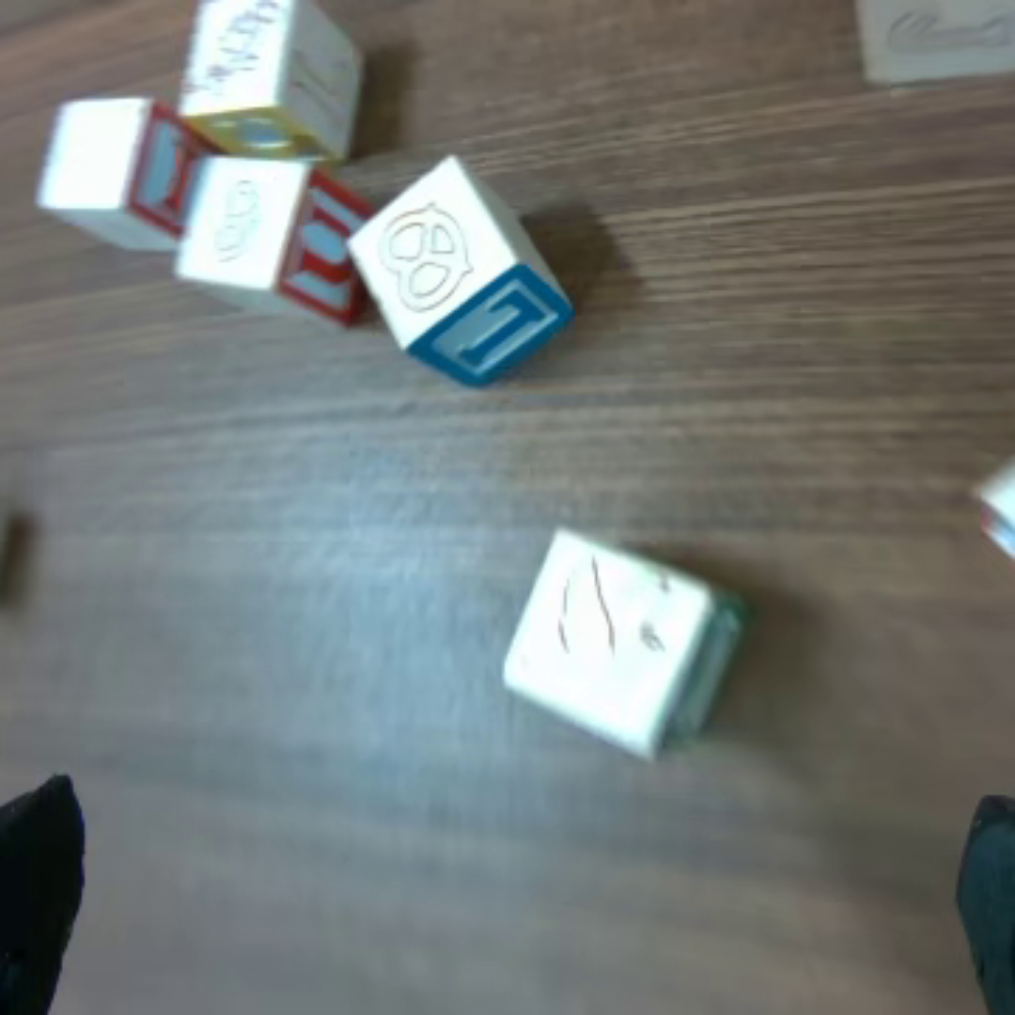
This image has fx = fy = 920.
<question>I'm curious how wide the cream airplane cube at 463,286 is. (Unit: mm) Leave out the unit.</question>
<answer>32</answer>
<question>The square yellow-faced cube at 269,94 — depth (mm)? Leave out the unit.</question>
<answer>207</answer>
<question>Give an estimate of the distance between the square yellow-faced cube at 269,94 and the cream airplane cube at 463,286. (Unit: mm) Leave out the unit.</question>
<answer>76</answer>
